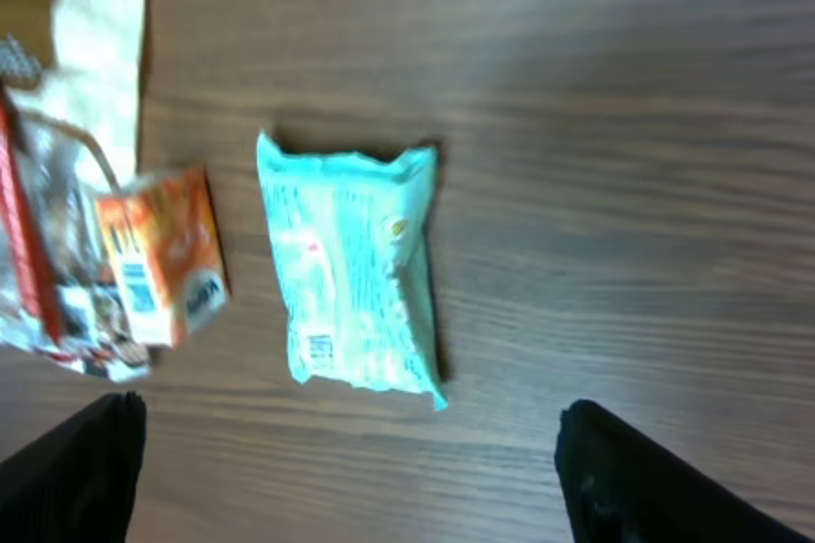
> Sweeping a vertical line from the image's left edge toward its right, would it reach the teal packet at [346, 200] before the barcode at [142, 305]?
No.
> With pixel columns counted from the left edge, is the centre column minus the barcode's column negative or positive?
Positive.
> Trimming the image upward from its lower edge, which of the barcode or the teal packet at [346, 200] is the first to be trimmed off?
The barcode.
